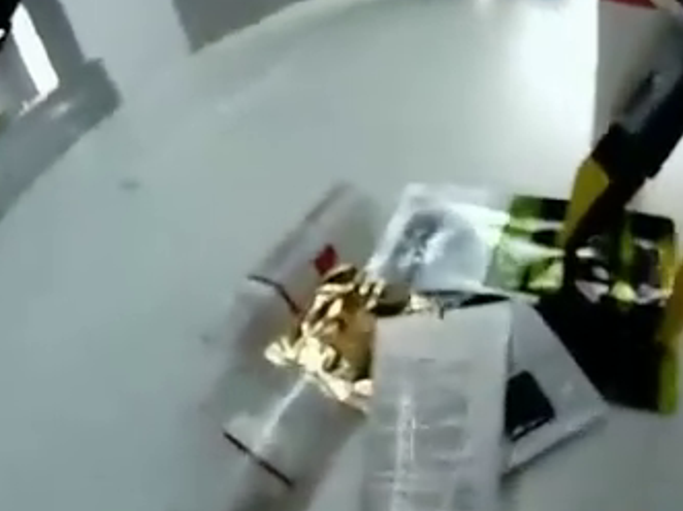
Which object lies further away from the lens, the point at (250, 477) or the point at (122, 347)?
As for the point at (250, 477) and the point at (122, 347), the farther away is the point at (122, 347).
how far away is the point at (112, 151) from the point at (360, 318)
The 3D distance between the point at (360, 318) and the point at (112, 151) comes to 24.0 inches.
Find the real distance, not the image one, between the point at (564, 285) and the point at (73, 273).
In the real scene, the point at (564, 285) and the point at (73, 273) are separated by 16.3 inches, point to point.
